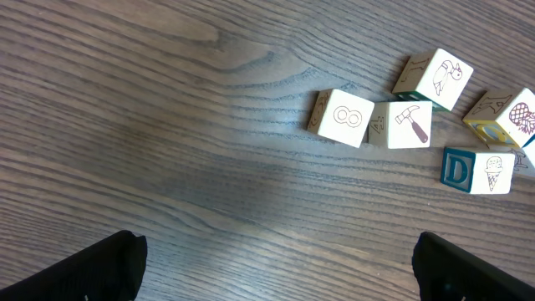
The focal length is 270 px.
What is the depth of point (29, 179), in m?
0.18
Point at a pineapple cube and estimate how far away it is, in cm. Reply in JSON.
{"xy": [506, 117], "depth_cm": 18.1}
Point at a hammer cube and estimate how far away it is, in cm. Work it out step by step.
Pixel: (410, 124)
Opposite edges: (399, 101), (399, 148)
Size in the image = 148 - 101 = 47 px
Actual size ≈ 3.0 cm
Distance from the camera = focal length · actual size / size in the image = 270 · 3.0 / 47 = 17.2 cm
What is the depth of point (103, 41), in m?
0.17
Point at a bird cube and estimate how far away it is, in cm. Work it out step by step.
Pixel: (439, 77)
Opposite edges: (405, 65), (461, 93)
Size in the image = √((461 - 405)² + (93 - 65)²) = 63 px
Actual size ≈ 4.1 cm
Distance from the camera = focal length · actual size / size in the image = 270 · 4.1 / 63 = 17.6 cm
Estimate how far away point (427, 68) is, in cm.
17.0
